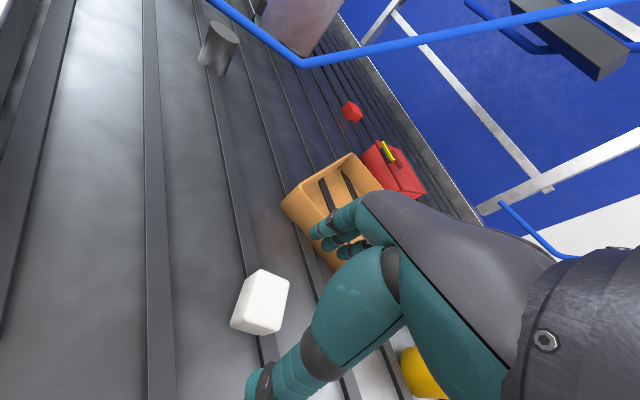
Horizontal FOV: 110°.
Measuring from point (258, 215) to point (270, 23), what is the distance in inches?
21.83

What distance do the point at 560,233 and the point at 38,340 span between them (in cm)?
236.6

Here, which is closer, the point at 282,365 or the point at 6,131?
the point at 282,365

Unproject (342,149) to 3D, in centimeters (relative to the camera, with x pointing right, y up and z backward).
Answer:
(5.3, 11.9, -53.0)

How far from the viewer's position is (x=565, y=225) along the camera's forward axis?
157.4 cm

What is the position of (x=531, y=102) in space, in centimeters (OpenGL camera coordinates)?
(162.7, 75.0, -173.6)

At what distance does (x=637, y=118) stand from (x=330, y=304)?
239.9 centimetres

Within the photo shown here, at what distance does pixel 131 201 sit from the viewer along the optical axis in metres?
0.200

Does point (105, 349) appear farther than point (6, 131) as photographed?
No

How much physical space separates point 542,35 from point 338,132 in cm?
114.8

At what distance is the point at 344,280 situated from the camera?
0.272 ft

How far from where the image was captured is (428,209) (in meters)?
0.092

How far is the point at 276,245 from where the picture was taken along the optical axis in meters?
0.272

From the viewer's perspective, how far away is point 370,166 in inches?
21.46

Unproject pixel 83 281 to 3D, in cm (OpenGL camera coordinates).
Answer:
(-16.4, -5.6, -15.6)

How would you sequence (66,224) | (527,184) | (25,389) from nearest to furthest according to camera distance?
(25,389)
(66,224)
(527,184)

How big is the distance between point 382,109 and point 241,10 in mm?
649

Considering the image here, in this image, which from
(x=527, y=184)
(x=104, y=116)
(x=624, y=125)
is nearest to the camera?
(x=104, y=116)

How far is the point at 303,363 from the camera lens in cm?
9.0

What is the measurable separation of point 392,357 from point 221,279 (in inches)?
9.14

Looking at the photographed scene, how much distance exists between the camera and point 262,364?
193 mm

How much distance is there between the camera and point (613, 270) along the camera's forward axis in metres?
0.039

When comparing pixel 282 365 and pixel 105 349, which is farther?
pixel 105 349
